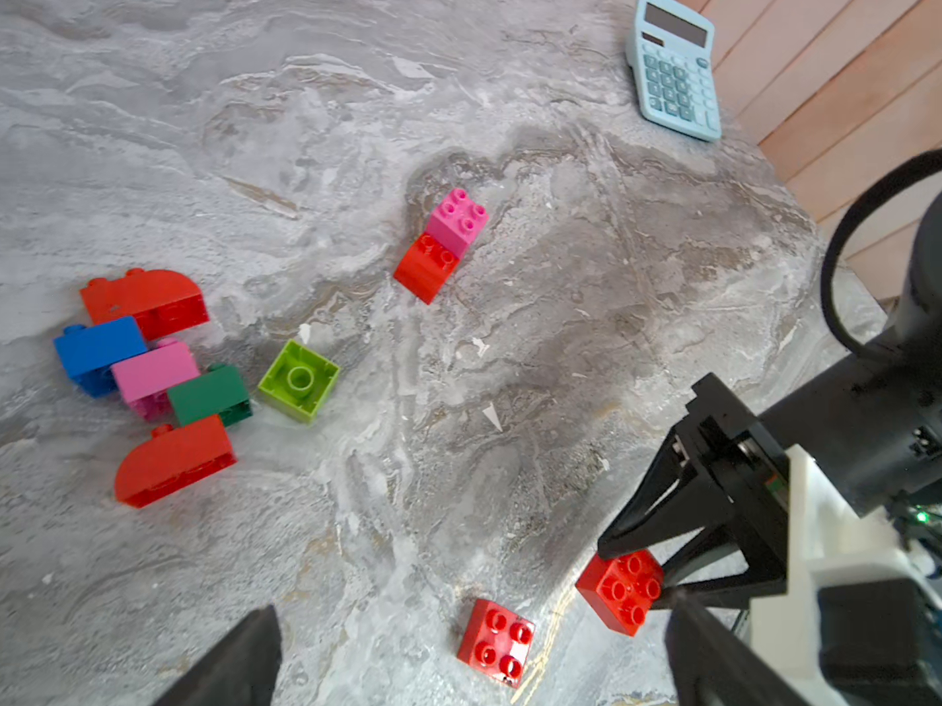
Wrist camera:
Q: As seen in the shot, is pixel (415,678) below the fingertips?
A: Yes
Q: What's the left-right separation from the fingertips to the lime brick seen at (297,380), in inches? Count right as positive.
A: -3.9
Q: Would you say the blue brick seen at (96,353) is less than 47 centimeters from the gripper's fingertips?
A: Yes
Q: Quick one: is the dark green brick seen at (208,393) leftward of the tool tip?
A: Yes
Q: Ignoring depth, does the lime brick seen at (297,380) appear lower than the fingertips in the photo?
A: No
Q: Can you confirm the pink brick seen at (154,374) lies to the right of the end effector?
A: No
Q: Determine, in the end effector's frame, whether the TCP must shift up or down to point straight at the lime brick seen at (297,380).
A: down
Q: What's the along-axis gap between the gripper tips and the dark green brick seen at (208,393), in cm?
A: 12.5
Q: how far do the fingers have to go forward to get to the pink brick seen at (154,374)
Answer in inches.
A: 4.9
